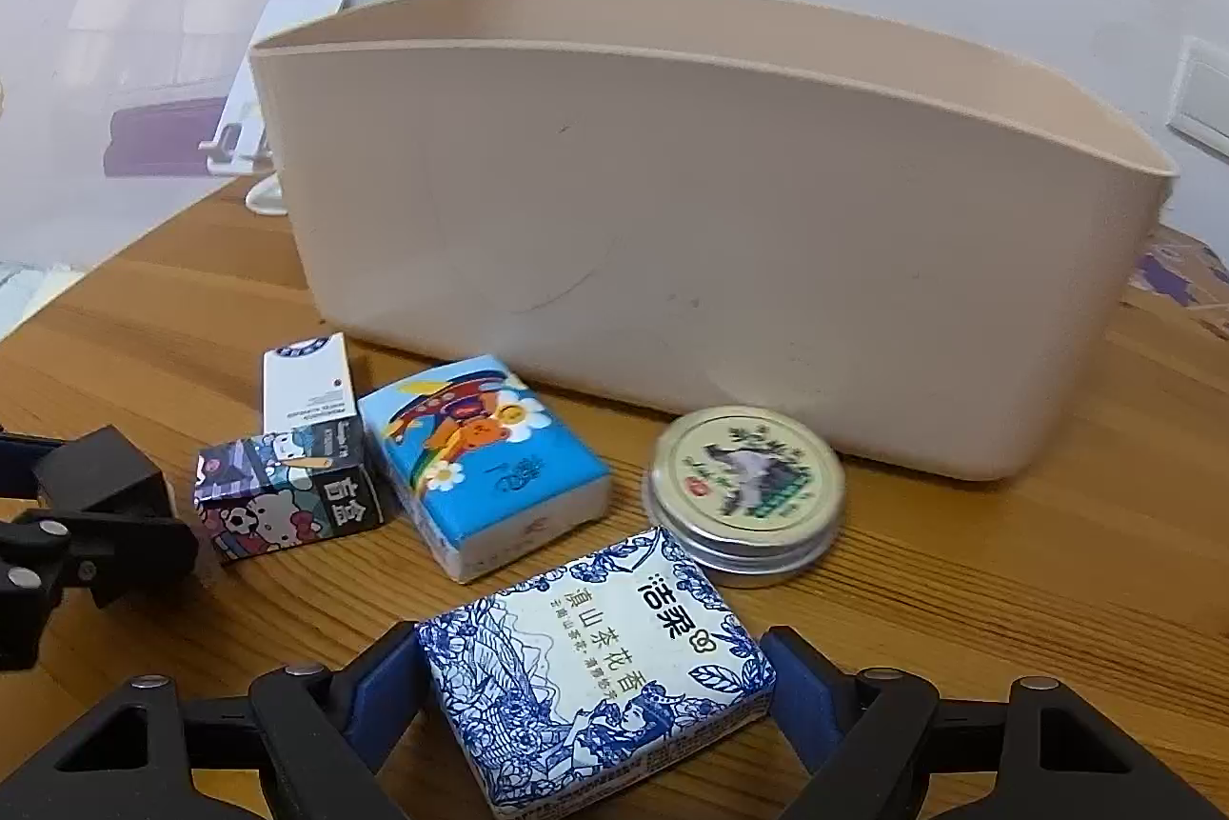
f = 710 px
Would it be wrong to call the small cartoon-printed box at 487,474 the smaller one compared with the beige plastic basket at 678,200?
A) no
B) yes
A
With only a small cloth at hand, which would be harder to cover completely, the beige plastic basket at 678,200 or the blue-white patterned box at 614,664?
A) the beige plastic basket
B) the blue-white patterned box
A
